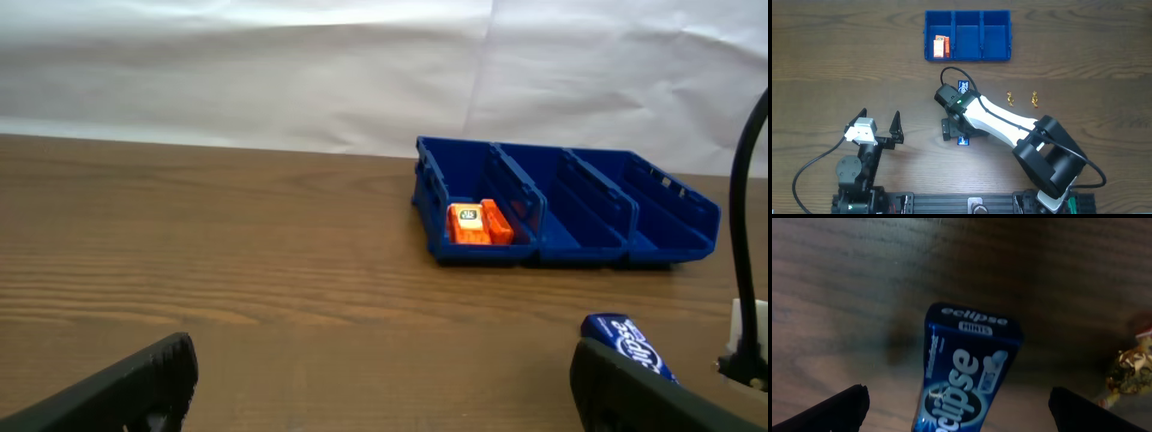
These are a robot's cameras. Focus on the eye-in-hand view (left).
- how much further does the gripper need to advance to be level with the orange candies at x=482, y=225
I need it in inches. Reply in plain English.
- The approach-axis offset between the TCP and the orange candies at x=482, y=225 is 11.8 in.
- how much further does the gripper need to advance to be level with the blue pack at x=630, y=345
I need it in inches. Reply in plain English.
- The approach-axis offset between the TCP and the blue pack at x=630, y=345 is 6.4 in.
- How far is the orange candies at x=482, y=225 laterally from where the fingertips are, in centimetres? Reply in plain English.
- The side offset from the fingertips to the orange candies at x=482, y=225 works out to 9.3 cm right.
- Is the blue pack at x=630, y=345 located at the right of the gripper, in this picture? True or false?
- True
